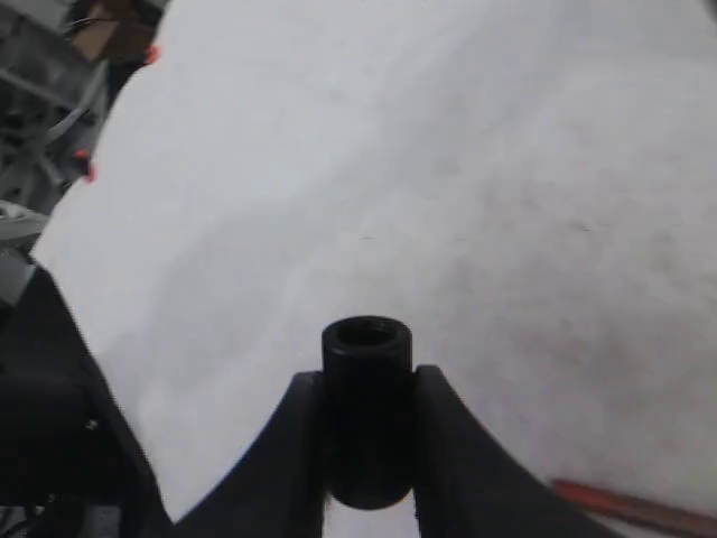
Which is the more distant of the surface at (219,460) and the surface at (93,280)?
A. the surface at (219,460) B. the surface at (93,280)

B. the surface at (93,280)

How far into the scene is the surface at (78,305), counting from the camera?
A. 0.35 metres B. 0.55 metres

B. 0.55 metres

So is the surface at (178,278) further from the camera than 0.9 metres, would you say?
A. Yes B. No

B. No

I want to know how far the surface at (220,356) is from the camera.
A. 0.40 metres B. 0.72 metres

A. 0.40 metres

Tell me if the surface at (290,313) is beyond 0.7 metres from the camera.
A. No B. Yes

A. No

